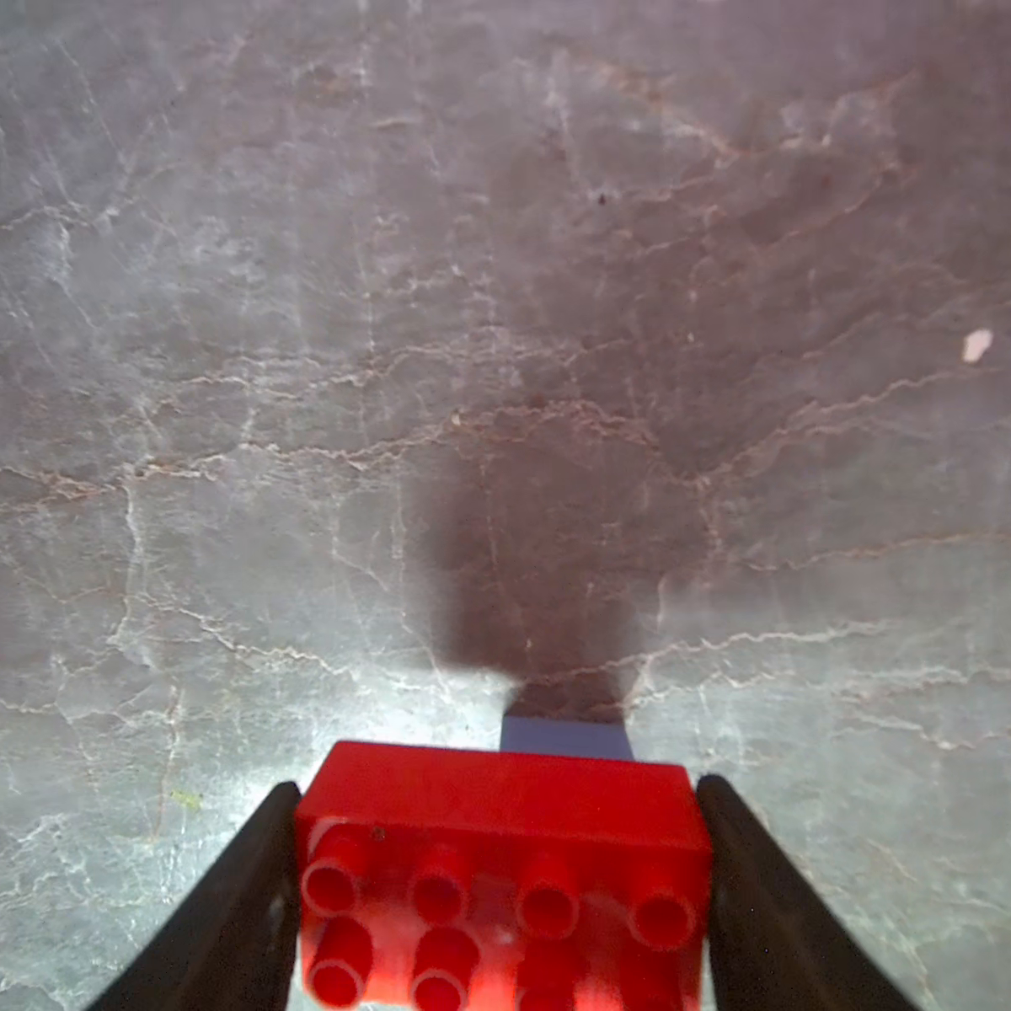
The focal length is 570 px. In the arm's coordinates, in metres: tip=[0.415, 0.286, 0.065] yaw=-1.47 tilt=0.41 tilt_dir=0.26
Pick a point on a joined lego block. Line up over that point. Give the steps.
Joined lego block: at (503, 882)
Where the gripper would land: (505, 817)
Gap right in the image ≈ 0.001 m
Gap up in the image ≈ -0.001 m
Image right, in the arm's axes = (cos(yaw), sin(yaw)) = (cos(-1.47), sin(-1.47)) = (0.101, -0.995)
Image up, in the arm's axes = (-sin(yaw), cos(yaw)) = (0.995, 0.101)
Move = gap right * image right + gap up * image up = 0.001 * (0.101, -0.995) + (-0.001) * (0.995, 0.101) = (-0.001, -0.001) m
Goal = tip + move = (0.415, 0.286) + (-0.001, -0.001) = (0.414, 0.285) m
Length of the move = sqrt((-0.001)^2 + (-0.001)^2) = 0.001 m
Lined up before the move (within 0.02 m)? 0.001 < 0.02, so yes
